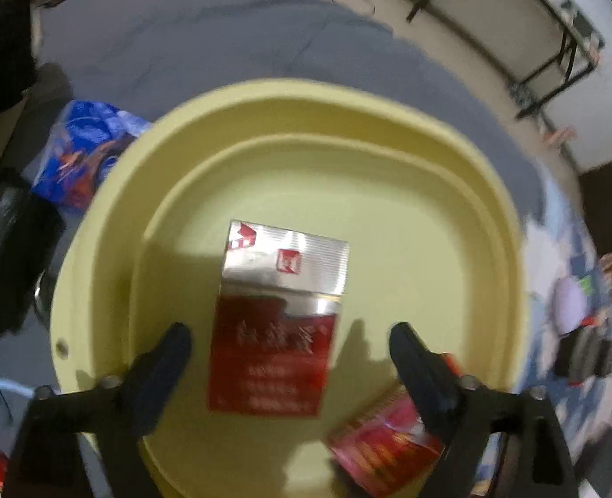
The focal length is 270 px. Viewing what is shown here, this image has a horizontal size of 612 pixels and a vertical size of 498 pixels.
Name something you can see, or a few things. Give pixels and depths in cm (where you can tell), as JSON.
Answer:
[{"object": "silver-and-dark-red cigarette pack", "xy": [278, 319]}, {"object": "red pack", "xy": [383, 442]}, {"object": "grey cloth", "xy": [203, 35]}, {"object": "yellow basin", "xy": [491, 244], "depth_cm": 15.1}, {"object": "blue bag", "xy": [84, 149]}]

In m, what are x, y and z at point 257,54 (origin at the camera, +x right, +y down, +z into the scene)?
(-0.035, -0.150, 0.168)

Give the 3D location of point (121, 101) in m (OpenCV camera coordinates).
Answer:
(-0.121, -0.101, 0.131)

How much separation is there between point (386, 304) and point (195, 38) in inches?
9.48

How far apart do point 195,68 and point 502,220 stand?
0.764 ft

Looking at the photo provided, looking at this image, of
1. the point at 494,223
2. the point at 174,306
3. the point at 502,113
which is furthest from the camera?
the point at 502,113

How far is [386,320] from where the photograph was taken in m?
0.147

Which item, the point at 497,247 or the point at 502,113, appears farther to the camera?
the point at 502,113

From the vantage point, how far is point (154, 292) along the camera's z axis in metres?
0.113

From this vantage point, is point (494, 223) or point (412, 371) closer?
point (412, 371)

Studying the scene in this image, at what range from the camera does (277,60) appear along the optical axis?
0.563ft

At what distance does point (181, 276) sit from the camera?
11.8 cm

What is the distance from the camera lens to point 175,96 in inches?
5.58

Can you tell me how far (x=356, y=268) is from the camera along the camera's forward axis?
144 mm

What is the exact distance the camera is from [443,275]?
16.0 centimetres

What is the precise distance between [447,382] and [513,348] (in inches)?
4.82

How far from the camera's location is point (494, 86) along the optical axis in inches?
43.55

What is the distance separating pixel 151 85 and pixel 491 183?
0.759 feet
